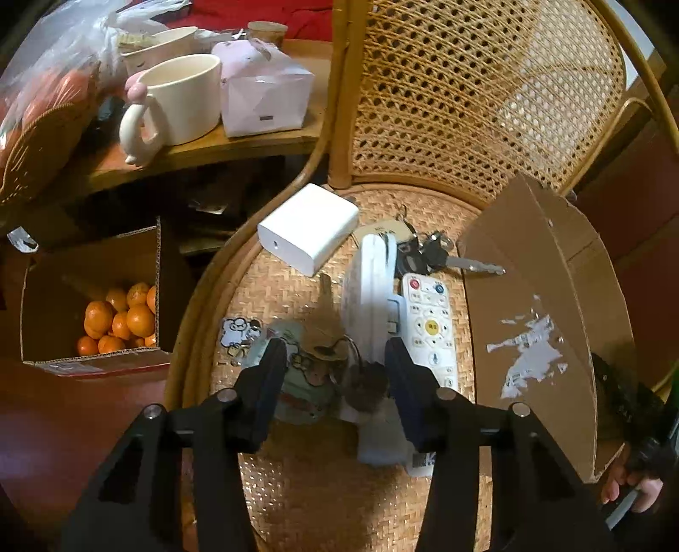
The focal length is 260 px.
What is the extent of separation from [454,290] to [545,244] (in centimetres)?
10.2

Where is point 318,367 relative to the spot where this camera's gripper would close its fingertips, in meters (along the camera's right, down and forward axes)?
(-0.010, 0.015, 0.009)

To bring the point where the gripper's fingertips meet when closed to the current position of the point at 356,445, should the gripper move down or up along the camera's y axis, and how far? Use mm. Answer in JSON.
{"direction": "down", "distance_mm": 75}

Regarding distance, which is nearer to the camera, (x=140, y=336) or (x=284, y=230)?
(x=284, y=230)

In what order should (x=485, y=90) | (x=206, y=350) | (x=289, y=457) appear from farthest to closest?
1. (x=485, y=90)
2. (x=206, y=350)
3. (x=289, y=457)

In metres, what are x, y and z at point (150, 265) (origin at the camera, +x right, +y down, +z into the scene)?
(-0.343, -0.023, 0.395)

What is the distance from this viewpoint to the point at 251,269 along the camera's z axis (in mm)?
198

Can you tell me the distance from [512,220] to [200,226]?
471 mm

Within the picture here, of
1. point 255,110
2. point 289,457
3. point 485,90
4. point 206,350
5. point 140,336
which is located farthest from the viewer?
point 140,336

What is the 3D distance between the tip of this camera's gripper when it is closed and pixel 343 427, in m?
0.067

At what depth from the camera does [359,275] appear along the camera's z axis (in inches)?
6.05

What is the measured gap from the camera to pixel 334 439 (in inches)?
5.78

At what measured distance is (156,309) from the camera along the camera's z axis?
27.9cm

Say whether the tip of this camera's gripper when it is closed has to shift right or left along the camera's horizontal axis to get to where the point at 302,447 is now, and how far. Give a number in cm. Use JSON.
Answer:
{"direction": "left", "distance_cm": 2.1}

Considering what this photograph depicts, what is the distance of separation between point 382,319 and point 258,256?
4.59 inches

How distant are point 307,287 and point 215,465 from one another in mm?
156

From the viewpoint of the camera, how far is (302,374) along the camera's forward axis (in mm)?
136

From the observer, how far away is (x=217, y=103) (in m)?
0.219

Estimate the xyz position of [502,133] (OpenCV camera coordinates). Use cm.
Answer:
(18.6, -16.1, 21.6)

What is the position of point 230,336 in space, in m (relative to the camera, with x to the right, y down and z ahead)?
(-0.072, 0.040, 0.167)

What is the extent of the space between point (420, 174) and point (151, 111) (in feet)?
1.011

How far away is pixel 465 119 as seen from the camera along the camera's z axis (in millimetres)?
211

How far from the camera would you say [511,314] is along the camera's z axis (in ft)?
0.532

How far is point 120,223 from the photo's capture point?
0.308 metres

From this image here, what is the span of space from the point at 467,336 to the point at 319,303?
0.134 metres

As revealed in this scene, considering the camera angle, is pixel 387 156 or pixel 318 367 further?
pixel 387 156

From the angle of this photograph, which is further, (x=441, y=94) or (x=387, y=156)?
(x=387, y=156)
